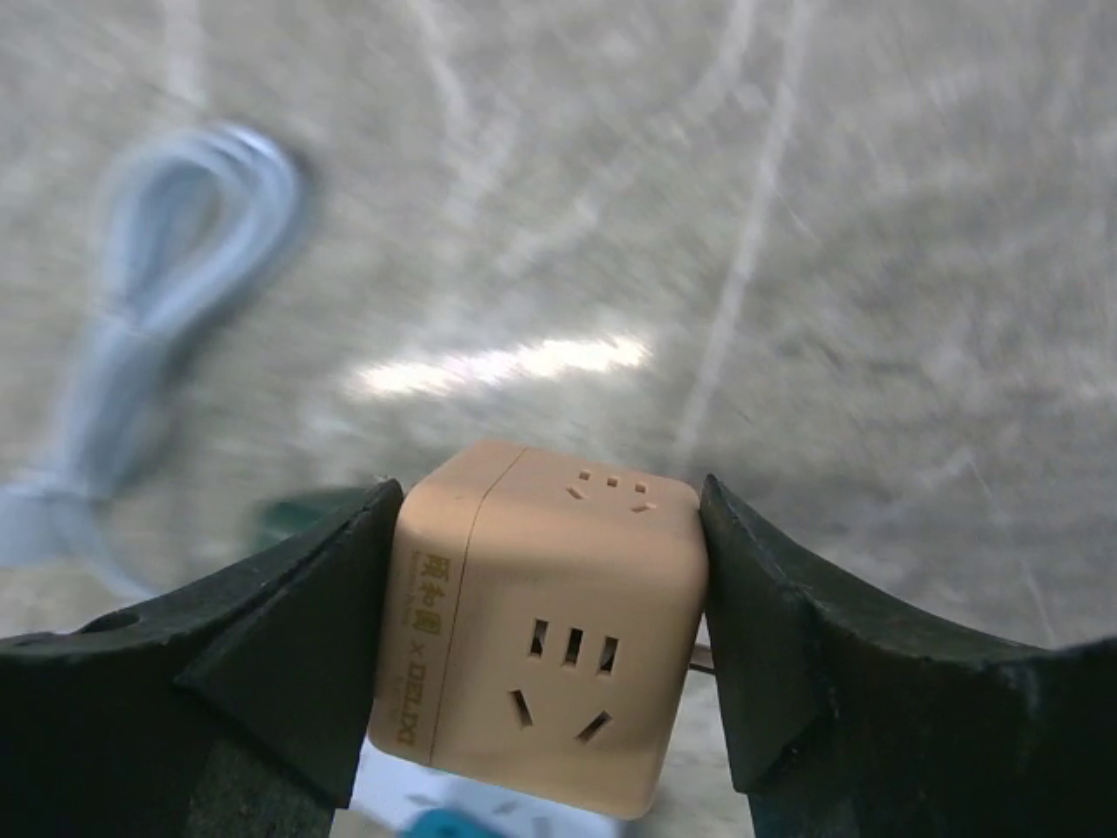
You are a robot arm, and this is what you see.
- Estimate the tan cube plug's real width, not how big it looks in the image. Give it in cm. Reply in plain English.
- Side to side, the width of the tan cube plug is about 5.6 centimeters.
